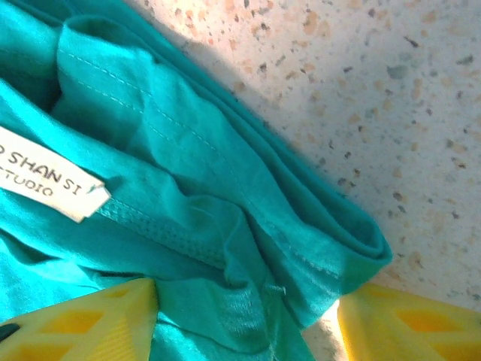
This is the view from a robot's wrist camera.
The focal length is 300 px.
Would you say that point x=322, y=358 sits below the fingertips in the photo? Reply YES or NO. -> YES
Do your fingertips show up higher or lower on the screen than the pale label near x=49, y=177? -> lower
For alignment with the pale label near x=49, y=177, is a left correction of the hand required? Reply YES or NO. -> YES
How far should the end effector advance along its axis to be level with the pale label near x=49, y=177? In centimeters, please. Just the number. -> 1.1
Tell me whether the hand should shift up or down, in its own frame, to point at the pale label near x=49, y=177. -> up
